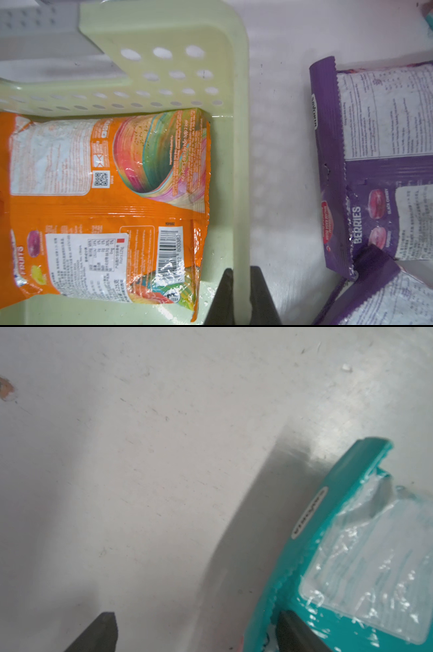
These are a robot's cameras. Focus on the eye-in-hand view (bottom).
lateral/vertical alignment correction for the teal candy bag near (387,570)
[centimeters]
Answer: Right by 8.1 cm, then up by 2.0 cm.
How much does the wrist need to advance for the fingertips to be even with the teal candy bag near (387,570) (centimeters)?
Answer: Roughly 0.5 cm.
